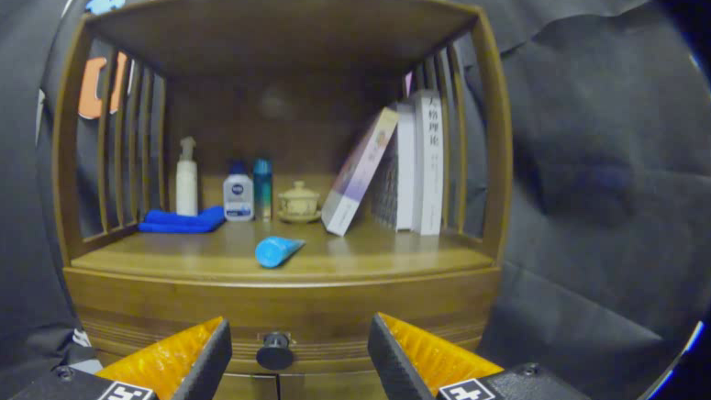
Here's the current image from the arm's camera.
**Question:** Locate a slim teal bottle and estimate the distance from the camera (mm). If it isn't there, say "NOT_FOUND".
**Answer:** (262, 188), 579 millimetres

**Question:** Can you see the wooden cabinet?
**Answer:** yep

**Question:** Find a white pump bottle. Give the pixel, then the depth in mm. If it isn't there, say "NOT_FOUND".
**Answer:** (186, 178), 521 millimetres

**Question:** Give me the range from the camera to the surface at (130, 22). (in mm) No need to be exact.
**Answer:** 232

